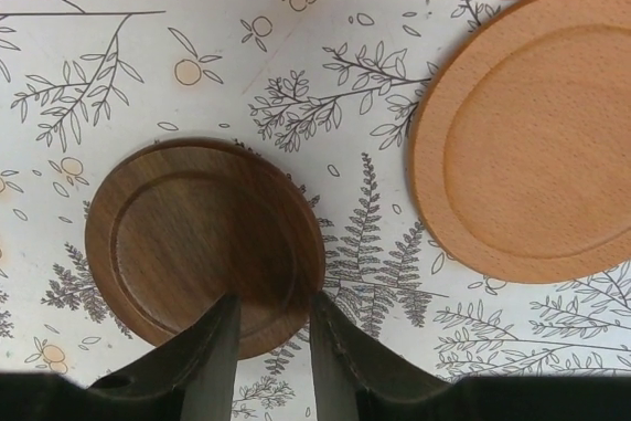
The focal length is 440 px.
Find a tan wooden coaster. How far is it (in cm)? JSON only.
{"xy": [522, 139], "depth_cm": 13.1}
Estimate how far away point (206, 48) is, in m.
0.135
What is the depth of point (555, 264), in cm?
14.4
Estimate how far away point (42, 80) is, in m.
0.144
